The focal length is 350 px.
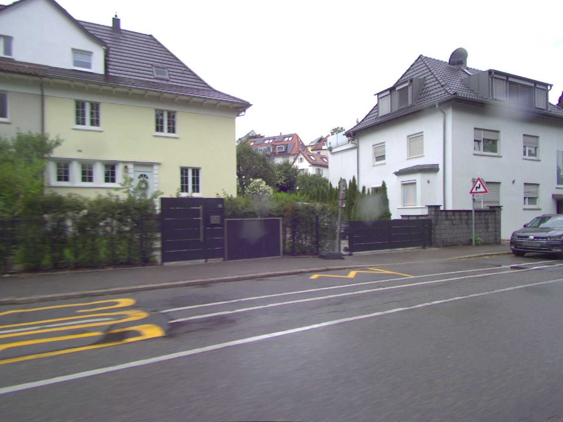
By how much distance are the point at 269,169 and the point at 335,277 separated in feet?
69.8

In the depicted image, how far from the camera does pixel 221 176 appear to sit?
19.3 meters

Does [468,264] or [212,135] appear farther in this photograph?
[212,135]

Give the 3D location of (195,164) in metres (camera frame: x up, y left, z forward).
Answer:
(2.42, 4.66, 18.56)

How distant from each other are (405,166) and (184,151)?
1334 cm

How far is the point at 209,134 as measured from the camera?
18944 mm

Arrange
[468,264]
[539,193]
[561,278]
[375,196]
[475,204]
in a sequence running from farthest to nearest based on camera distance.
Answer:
[539,193]
[475,204]
[375,196]
[468,264]
[561,278]

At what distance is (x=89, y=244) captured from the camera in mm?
8471

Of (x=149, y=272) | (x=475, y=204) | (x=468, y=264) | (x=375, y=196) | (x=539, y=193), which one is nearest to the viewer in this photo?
(x=149, y=272)

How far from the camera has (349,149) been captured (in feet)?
87.9

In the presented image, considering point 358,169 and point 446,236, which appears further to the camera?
point 358,169

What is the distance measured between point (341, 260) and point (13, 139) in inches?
510

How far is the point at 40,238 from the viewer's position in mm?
8146

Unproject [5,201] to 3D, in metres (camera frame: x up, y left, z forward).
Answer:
(0.25, 7.74, 9.36)

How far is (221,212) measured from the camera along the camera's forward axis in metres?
10.3

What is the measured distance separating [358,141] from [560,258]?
15.2 metres

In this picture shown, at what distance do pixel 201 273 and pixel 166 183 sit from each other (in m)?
10.9

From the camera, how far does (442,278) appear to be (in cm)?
839

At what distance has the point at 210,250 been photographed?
1013 cm

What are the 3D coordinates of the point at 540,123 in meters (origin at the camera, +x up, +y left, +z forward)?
(5.43, -16.72, 23.32)

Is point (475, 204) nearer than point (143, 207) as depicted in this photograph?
No

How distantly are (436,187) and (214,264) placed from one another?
15.2 m

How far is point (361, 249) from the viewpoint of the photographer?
1402 centimetres
